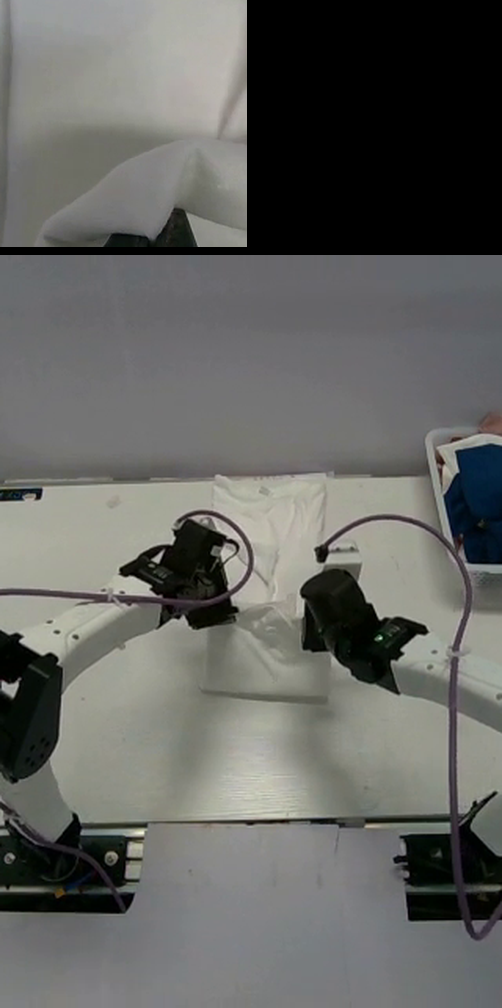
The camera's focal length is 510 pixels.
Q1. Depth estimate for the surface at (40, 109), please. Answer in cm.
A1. 22.4cm.

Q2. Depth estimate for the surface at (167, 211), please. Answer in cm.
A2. 13.0cm.

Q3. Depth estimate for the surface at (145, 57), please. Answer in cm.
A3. 23.1cm.

